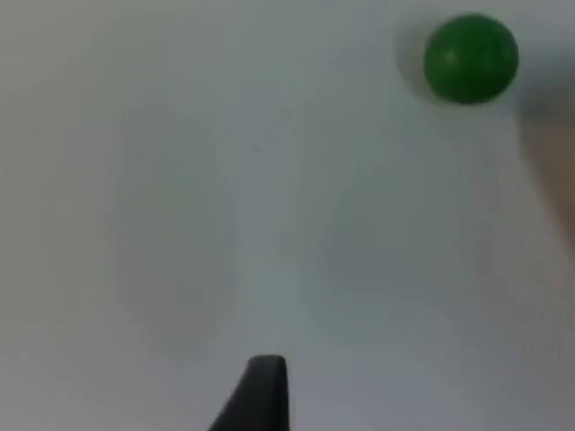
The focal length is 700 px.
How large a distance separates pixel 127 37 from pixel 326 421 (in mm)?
200

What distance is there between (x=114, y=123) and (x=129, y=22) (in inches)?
2.01

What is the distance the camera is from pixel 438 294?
1.130 feet

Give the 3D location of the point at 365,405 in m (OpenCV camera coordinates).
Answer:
(0.036, 0.087, 0.324)

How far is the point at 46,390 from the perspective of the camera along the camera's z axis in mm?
292

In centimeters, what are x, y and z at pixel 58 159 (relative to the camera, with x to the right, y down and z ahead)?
(-10.1, -2.5, 31.3)

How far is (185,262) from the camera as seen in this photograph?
31.7 centimetres

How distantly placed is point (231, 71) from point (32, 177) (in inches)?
4.10

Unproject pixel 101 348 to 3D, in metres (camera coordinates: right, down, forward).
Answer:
(-0.078, 0.056, 0.301)

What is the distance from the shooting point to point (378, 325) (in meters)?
0.33

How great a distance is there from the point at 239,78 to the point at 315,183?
63 mm

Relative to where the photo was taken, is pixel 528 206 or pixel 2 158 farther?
pixel 528 206

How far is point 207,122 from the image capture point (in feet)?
1.09

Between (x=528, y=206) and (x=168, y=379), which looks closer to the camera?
(x=168, y=379)

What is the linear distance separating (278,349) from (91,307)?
0.275 feet

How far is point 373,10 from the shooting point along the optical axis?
36.9cm

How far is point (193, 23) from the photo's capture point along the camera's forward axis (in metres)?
0.34

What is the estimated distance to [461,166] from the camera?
1.188 feet

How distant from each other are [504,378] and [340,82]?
0.547 feet

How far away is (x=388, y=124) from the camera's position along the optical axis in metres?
0.36
